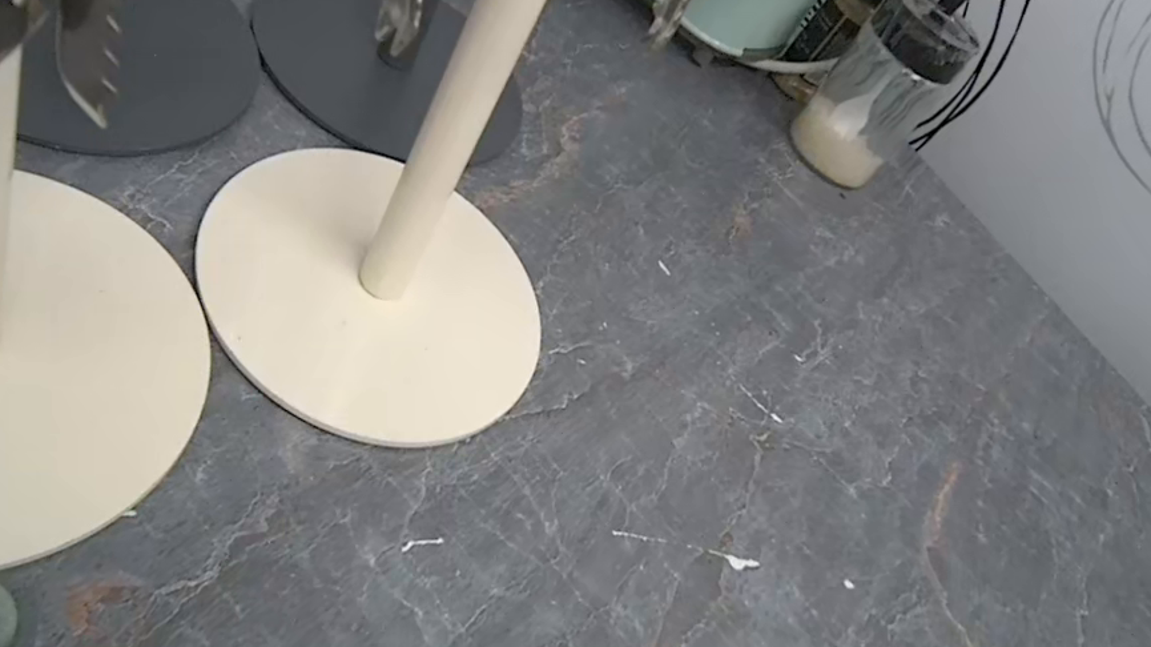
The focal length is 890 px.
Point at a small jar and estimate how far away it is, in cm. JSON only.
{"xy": [894, 75], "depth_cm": 54.6}
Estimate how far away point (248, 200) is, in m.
0.353
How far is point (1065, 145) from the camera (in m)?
0.671
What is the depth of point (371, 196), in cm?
38.7
